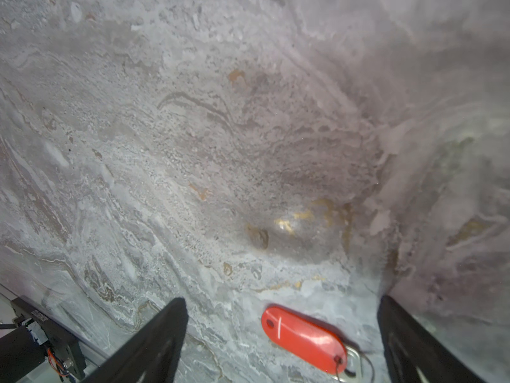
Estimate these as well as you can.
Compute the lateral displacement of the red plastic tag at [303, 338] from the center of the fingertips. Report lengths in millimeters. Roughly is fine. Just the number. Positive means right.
+14
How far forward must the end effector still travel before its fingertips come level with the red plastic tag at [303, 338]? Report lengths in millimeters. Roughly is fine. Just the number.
7
